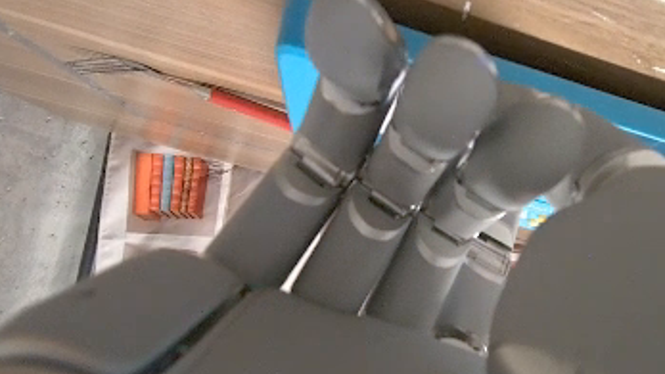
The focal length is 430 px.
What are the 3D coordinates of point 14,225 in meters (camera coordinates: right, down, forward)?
(-0.479, 0.060, 0.806)

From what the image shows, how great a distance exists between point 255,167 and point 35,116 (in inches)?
12.71

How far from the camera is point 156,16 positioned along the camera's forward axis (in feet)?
0.891

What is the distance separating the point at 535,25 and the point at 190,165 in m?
0.819

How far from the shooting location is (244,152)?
2.251 ft

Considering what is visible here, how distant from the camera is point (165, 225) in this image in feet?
2.927

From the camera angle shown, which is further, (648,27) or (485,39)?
(485,39)

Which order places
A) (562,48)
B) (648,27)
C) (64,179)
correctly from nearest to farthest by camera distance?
(648,27)
(562,48)
(64,179)

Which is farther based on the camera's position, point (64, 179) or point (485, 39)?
point (64, 179)

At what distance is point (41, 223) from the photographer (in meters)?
0.862

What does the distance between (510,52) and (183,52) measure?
0.225 metres

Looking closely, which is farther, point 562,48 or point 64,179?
point 64,179

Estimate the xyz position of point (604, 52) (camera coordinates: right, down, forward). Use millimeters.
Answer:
(107, -50, 152)

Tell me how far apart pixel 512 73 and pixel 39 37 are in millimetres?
372

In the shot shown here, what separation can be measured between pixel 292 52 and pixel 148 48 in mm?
203

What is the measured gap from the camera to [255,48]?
27.0 cm

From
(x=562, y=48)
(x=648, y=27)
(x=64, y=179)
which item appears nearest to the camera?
(x=648, y=27)

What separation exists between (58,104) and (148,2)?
0.524 meters

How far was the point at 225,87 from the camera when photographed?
37.1 cm

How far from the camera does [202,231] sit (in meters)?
0.883

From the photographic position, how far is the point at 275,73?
30.1 centimetres

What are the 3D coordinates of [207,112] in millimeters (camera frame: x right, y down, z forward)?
(-118, -68, 476)

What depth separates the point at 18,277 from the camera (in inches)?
32.88
